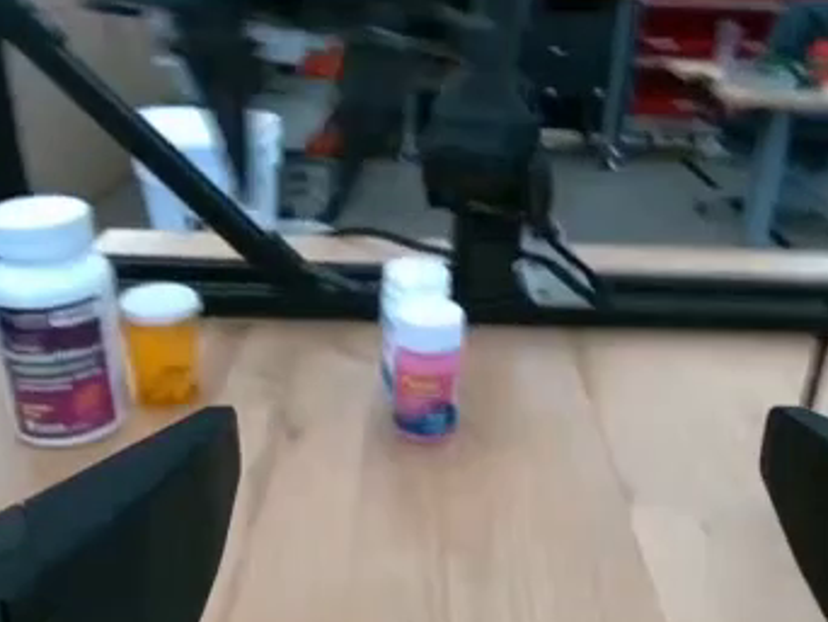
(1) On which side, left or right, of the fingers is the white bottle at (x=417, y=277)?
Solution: Going by the photo, left.
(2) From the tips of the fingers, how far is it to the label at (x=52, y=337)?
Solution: About 35.9 centimeters from the label at (x=52, y=337).
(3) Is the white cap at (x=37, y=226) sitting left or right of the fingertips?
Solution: Confirmed: left.
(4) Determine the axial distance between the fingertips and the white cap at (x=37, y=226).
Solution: About 28.5 centimeters along the axis.
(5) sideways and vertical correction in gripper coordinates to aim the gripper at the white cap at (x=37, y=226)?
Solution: Move 20.6 centimeters left and 4.7 centimeters down.
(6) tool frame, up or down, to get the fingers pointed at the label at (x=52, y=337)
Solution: The gripper should go down.
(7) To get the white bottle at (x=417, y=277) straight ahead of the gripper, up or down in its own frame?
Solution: The gripper should go down.
